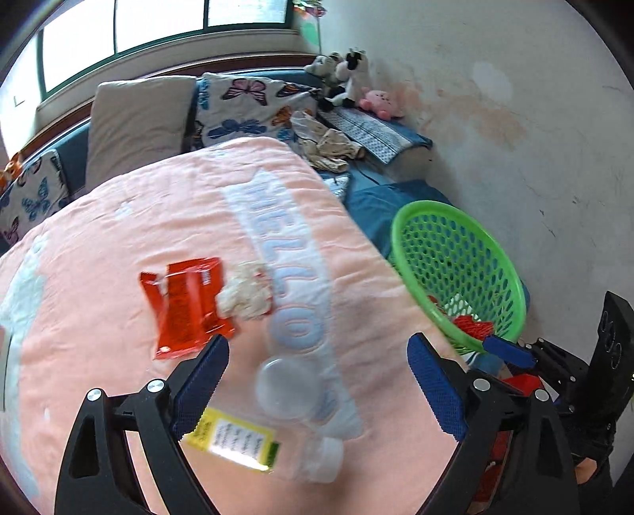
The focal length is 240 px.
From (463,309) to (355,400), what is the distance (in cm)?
36.4

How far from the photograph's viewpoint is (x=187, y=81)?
706 millimetres

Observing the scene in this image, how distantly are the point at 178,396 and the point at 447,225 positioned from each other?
0.464 meters

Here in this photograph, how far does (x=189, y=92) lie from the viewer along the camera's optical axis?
2.449 feet

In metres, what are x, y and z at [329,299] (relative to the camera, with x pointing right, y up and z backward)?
(0.014, -0.031, -0.262)

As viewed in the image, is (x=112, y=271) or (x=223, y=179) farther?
(x=223, y=179)

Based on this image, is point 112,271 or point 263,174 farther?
point 263,174

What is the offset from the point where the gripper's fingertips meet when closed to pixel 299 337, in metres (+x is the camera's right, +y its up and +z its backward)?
(-0.017, -0.031, -0.104)

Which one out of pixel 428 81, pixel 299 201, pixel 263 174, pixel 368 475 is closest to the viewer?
pixel 368 475

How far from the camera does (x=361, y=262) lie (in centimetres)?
29.3

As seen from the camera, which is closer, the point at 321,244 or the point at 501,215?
the point at 321,244

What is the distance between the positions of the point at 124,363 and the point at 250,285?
0.168 m

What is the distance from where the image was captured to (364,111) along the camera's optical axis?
0.978 m

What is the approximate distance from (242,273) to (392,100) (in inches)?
45.52

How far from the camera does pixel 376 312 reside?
257 millimetres

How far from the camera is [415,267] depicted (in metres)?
0.494

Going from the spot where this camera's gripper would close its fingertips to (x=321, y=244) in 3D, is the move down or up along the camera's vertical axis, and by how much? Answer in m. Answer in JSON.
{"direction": "up", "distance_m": 0.067}

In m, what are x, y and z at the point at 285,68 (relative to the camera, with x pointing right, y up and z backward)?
(-0.173, 1.144, -1.024)

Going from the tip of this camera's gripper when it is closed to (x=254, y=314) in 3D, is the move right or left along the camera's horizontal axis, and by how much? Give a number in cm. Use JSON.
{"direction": "left", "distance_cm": 5.2}

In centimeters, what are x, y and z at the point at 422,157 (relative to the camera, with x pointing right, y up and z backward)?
(46.2, 49.1, -91.4)

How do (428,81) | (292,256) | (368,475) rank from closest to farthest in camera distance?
(368,475), (292,256), (428,81)

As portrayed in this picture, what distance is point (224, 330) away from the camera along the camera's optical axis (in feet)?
0.697

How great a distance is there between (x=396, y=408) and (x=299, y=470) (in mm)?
107

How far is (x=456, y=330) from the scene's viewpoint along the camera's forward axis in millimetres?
238

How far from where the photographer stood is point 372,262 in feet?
0.966

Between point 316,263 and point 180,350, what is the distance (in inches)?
7.01

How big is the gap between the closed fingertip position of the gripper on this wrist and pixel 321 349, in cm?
10.8
